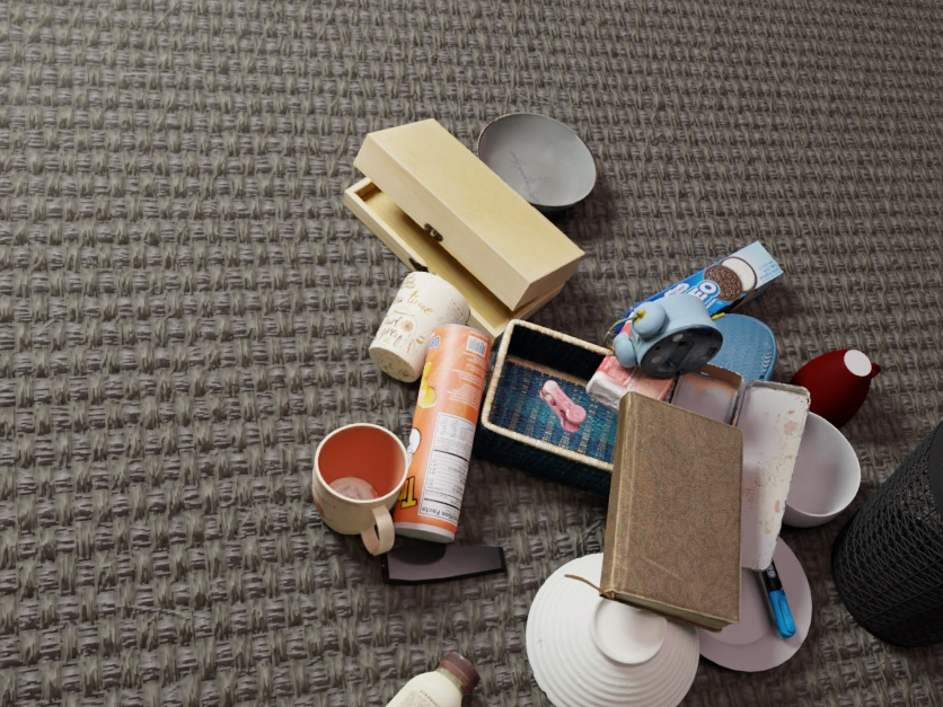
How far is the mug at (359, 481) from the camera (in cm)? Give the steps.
Endpoints: (370, 423), (371, 555)
Actual size ≈ 12.5 cm
Size in the image = sqrt((371 - 370)^2 + (555 - 423)^2) = 132 px
Focal length ≈ 1040 px
Depth = focal length * actual size / size in the image = 1040 * 12.5 / 132 = 98.5 cm
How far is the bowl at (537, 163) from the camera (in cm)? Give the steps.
Endpoints: (498, 117), (585, 198)
Actual size ≈ 14.6 cm
Size in the image = sqrt((585 - 498)^2 + (198 - 117)^2) = 119 px
Depth = focal length * actual size / size in the image = 1040 * 14.6 / 119 = 127.6 cm
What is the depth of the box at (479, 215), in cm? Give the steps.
Endpoints: (365, 136), (550, 300)
Actual size ≈ 28.4 cm
Size in the image = sqrt((550 - 365)^2 + (300 - 136)^2) = 247 px
Depth = focal length * actual size / size in the image = 1040 * 28.4 / 247 = 119.6 cm
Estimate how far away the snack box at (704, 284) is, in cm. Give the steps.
Endpoints: (610, 339), (770, 254)
Actual size ≈ 22.0 cm
Size in the image = sqrt((770 - 610)^2 + (339 - 254)^2) = 181 px
Depth = focal length * actual size / size in the image = 1040 * 22.0 / 181 = 126.4 cm
